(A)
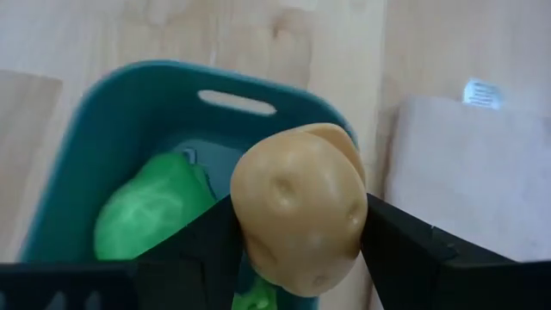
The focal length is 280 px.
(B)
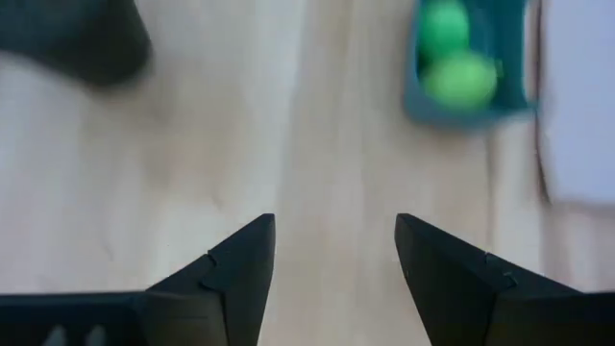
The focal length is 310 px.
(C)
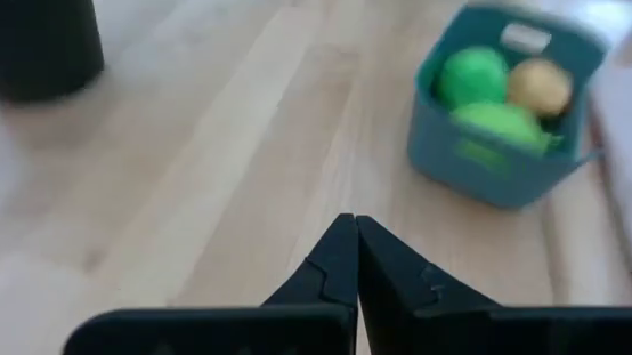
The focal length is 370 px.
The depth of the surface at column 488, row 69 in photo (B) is 25.6 centimeters.
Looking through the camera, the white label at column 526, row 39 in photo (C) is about 27.0 centimeters away.
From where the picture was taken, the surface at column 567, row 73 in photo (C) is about 25.9 centimeters away.
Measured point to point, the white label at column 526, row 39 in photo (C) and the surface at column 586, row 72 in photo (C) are 4.8 centimeters apart.
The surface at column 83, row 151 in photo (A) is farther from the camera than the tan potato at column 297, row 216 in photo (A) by 2.0 centimeters.
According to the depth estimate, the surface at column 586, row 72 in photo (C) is 25.1 centimeters from the camera.
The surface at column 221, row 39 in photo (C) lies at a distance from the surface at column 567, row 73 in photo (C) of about 27.6 centimeters.
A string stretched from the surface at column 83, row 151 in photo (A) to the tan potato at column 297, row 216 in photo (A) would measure 7.8 centimeters.
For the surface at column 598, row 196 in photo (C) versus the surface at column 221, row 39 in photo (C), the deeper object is the surface at column 221, row 39 in photo (C).
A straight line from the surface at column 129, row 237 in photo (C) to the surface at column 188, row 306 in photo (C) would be 5.1 centimeters long.
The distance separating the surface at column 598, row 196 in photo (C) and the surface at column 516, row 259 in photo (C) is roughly 8.5 centimeters.
